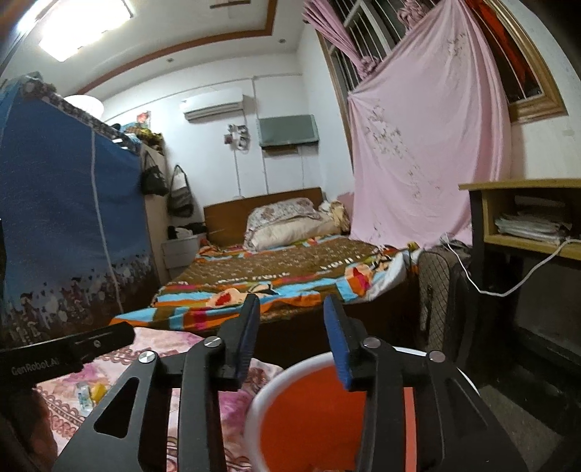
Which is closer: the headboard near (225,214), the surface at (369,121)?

surface at (369,121)

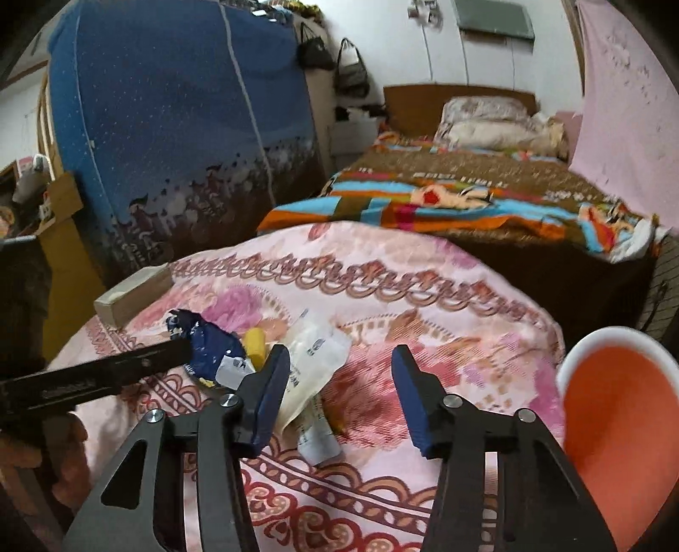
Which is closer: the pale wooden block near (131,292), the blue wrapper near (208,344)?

blue wrapper

